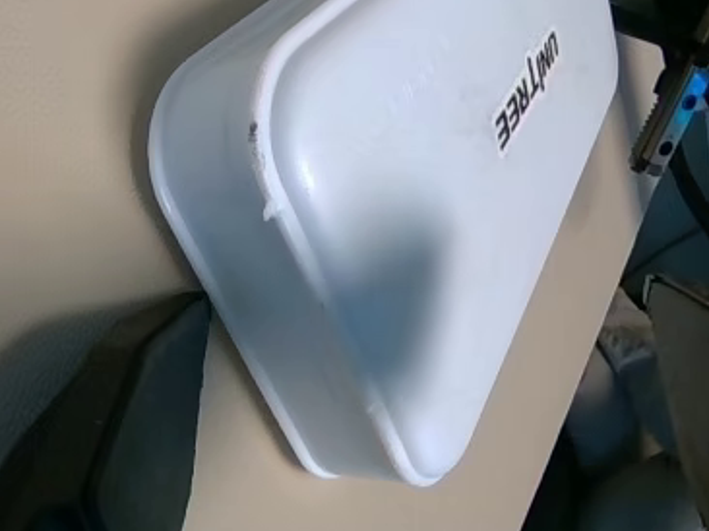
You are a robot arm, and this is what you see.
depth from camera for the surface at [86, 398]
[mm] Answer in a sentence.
From where the picture was taken, the surface at [86, 398] is about 91 millimeters away.

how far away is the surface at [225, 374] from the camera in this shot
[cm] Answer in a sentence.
From the lens, the surface at [225, 374] is about 14.1 centimeters away.

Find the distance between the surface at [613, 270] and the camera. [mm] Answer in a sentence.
The depth of the surface at [613, 270] is 374 millimeters.

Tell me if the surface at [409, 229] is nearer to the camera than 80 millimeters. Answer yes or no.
no

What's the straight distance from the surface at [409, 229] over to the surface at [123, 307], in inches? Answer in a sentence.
The Euclidean distance from the surface at [409, 229] to the surface at [123, 307] measures 1.9 inches.

